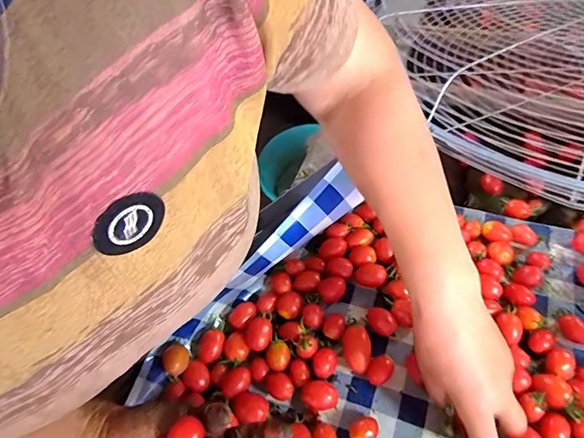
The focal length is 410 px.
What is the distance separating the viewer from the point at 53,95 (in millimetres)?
170

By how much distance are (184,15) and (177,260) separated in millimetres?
124

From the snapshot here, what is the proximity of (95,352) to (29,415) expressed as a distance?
50mm

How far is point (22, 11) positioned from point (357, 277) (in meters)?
0.377

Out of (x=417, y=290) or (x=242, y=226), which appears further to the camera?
(x=417, y=290)

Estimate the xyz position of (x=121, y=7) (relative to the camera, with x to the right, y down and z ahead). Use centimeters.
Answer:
(-6.8, -8.4, 16.5)

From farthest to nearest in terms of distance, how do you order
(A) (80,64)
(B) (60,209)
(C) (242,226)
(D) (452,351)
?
(D) (452,351) → (C) (242,226) → (B) (60,209) → (A) (80,64)

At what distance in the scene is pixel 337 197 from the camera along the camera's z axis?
0.417 m

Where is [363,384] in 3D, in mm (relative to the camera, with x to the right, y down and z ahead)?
(70, 162, 406)

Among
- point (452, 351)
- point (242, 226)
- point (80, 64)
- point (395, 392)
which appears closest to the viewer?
point (80, 64)

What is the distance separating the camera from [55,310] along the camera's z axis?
0.207 m

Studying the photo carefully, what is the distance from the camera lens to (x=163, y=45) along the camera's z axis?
0.585ft

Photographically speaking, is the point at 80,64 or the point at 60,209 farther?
the point at 60,209

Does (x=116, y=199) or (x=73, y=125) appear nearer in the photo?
(x=73, y=125)

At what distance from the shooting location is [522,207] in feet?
1.694

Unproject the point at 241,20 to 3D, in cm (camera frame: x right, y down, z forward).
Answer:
(-2.3, -9.1, 19.1)

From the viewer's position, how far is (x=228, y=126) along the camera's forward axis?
21.6 cm

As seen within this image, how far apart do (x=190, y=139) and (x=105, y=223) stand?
5.8 cm

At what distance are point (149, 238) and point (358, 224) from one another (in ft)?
1.062

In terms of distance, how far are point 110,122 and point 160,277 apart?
3.49 inches

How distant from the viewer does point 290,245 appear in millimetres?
419

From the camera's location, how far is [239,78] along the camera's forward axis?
0.708ft

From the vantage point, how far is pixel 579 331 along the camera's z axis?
0.409 m
